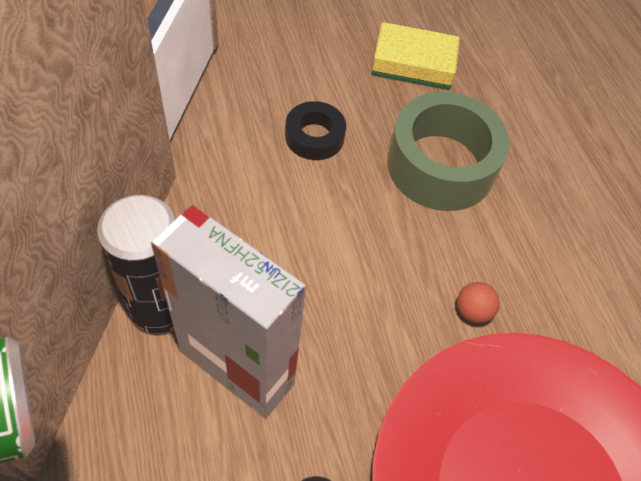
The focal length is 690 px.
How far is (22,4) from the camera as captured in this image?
1.113 ft

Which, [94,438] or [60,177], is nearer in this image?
[60,177]

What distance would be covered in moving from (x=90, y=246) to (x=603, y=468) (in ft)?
1.404

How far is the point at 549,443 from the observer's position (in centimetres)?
54.6

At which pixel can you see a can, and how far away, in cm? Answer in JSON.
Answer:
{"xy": [136, 258], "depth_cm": 46.2}

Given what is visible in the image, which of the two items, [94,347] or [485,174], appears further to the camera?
[485,174]

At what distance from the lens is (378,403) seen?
0.557 meters

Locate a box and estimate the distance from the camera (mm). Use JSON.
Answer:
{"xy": [231, 309], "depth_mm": 408}

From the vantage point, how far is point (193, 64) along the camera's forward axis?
67.9 centimetres

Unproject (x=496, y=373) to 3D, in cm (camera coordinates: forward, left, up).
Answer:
(56.6, -14.5, -10.9)

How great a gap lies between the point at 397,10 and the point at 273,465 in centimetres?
53.5

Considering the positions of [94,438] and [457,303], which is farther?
[457,303]

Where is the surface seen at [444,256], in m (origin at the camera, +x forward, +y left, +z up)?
(0.633, -0.114, -0.014)

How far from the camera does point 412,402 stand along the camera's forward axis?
0.541 m

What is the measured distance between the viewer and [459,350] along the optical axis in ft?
1.851

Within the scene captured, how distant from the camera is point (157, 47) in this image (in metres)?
0.576

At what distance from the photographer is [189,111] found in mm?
700

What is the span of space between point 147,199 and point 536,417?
0.351 meters

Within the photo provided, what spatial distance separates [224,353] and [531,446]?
256mm
